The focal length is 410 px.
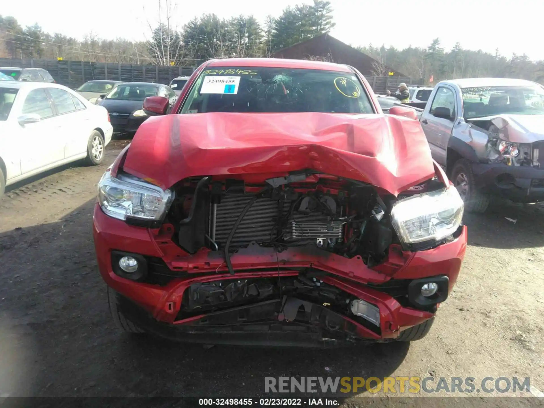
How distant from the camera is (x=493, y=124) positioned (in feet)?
17.5

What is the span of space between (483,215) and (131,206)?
517 cm

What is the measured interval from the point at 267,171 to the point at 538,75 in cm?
3786

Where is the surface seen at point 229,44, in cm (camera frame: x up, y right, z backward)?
(1663, -447, -4259)

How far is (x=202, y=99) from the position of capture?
11.9 ft

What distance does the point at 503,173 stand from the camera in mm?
5141

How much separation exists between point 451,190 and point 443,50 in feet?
221

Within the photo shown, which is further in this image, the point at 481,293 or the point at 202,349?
the point at 481,293

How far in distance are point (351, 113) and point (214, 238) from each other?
1.86 m

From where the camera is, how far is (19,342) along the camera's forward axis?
108 inches

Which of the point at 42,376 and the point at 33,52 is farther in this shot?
the point at 33,52

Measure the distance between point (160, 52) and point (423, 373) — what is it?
3176 cm

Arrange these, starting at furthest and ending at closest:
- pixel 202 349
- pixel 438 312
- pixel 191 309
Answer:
pixel 438 312
pixel 202 349
pixel 191 309

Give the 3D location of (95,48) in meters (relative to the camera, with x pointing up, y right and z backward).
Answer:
(18.85, -21.32, -49.50)

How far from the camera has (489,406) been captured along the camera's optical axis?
2.38 metres

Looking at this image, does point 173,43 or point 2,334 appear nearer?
point 2,334

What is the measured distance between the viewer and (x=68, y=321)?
3.02 m

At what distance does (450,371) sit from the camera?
2.66 m

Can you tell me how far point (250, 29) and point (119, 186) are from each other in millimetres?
49186

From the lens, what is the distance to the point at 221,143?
2250mm

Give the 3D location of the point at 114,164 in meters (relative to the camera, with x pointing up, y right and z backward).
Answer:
(0.24, -0.96, -2.49)

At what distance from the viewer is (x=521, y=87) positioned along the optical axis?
6.36 m

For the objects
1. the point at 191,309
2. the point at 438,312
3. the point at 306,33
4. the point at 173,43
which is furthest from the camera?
the point at 306,33
